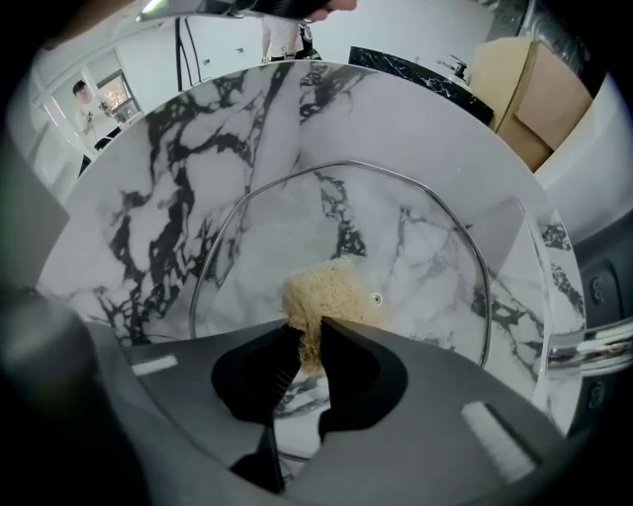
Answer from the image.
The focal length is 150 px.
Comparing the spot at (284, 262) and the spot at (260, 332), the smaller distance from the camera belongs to the spot at (260, 332).
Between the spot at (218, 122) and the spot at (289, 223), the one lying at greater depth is the spot at (289, 223).
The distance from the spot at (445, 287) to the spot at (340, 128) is 26.9 centimetres.
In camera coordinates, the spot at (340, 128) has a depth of 16.1 centimetres.
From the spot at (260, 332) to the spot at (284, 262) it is 10.6 centimetres.
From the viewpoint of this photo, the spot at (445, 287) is 18.0 centimetres away.
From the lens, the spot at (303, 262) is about 17.9 centimetres away.
